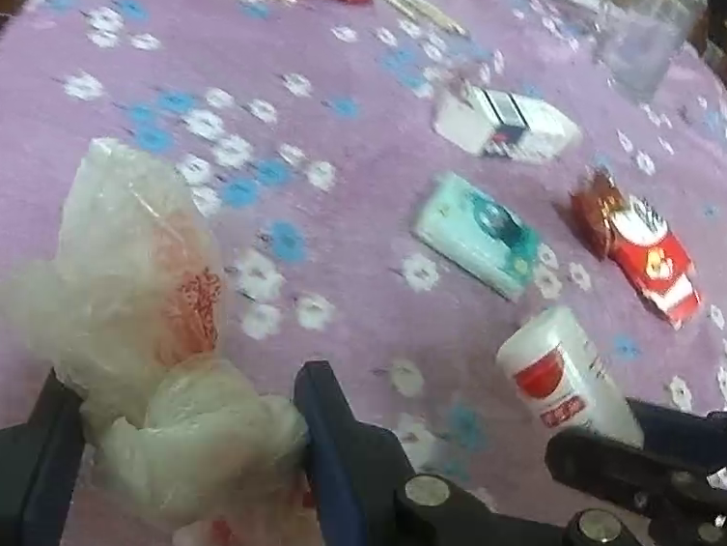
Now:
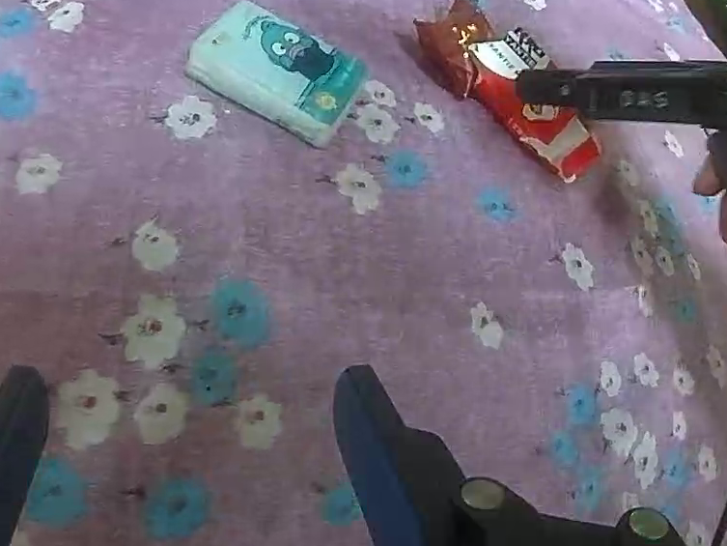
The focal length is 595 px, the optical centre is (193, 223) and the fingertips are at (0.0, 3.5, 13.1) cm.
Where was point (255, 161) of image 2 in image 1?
[469, 311]
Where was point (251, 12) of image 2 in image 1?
[460, 184]
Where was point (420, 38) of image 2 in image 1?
[573, 208]
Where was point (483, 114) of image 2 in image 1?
[617, 273]
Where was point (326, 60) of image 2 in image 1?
[518, 231]
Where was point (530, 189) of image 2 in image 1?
[649, 334]
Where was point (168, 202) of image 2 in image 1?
[413, 342]
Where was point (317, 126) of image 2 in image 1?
[515, 286]
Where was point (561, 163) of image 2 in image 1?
[671, 312]
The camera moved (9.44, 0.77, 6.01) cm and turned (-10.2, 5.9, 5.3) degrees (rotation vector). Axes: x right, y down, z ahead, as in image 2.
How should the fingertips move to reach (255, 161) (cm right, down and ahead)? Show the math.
In image 1: (469, 311)
Lens distortion: too large to triangulate
Depth ~ 25.7 cm
Right of the camera = (x - centre x) * depth / focal length = (255 - 193) * 25.7 / 595 = 2.7 cm
Down from the camera = (y - centre y) * depth / focal length = (161 - 223) * 25.7 / 595 = -2.7 cm
Offset = (right, down, depth) - fingertips = (2.7, -2.7, 25.7) - (0.0, 3.5, 13.1) = (2.7, -6.2, 12.6) cm
Between the fingers? no
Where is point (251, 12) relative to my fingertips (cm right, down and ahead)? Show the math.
In image 1: (460, 184)
Lens distortion: too large to triangulate
Depth ~ 28.1 cm
Right of the camera ~ 2.9 cm
Down from the camera ~ -10.5 cm
Offset = (right, down, depth) - fingertips = (2.9, -10.5, 28.1) - (0.0, 3.5, 13.1) = (2.9, -14.0, 15.0) cm
Between the fingers? no
